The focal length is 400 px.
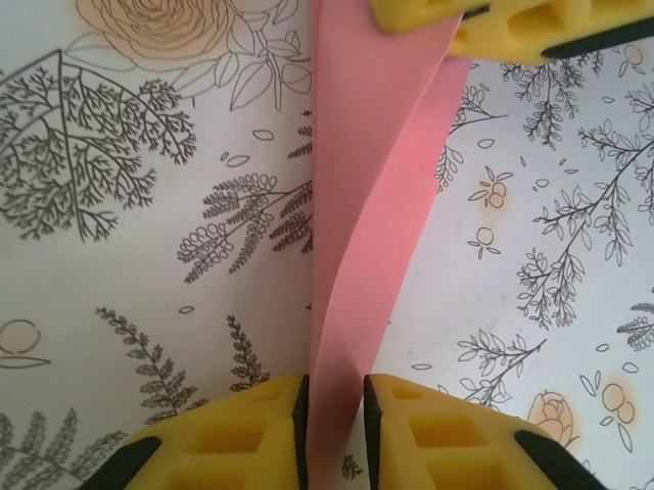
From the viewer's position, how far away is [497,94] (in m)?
0.132

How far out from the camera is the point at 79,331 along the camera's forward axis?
0.086 meters

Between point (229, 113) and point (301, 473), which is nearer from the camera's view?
point (301, 473)

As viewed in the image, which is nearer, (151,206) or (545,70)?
(151,206)

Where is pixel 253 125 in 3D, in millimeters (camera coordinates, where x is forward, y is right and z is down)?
(106, -20, -32)

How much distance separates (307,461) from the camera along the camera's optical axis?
0.291 ft

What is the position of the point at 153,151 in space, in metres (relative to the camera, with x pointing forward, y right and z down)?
(0.098, -0.044, -0.023)

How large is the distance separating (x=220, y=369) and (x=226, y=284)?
0.020 metres

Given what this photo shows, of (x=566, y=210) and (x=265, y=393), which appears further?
(x=566, y=210)

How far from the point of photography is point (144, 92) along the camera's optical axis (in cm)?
10.0

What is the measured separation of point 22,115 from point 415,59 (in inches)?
3.53

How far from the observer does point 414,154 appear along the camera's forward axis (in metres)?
0.114

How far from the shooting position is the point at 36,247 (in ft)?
0.285

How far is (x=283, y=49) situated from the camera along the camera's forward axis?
113 mm

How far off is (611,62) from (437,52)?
0.382ft

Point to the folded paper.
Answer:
[358,236]

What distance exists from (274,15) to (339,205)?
0.215ft

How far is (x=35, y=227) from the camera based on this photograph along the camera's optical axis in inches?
3.44
